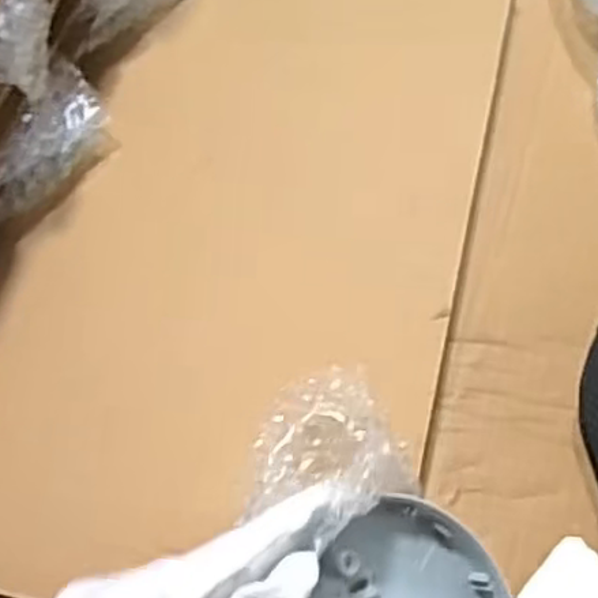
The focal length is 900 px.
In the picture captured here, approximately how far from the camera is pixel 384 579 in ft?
1.20

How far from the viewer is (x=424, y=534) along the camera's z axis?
379 millimetres

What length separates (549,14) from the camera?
562 mm

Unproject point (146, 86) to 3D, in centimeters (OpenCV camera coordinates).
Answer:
(-8.8, -12.2, 50.8)

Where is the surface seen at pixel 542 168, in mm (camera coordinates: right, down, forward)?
(137, -74, 508)

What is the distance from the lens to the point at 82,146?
47.1cm

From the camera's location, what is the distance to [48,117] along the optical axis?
45.0 centimetres

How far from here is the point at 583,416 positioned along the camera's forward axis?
42.8 centimetres

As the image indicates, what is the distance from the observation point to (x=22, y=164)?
444 mm

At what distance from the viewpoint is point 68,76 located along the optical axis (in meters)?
0.46

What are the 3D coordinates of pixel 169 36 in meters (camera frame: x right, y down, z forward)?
(-0.077, -0.156, 0.525)

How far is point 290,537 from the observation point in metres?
0.31
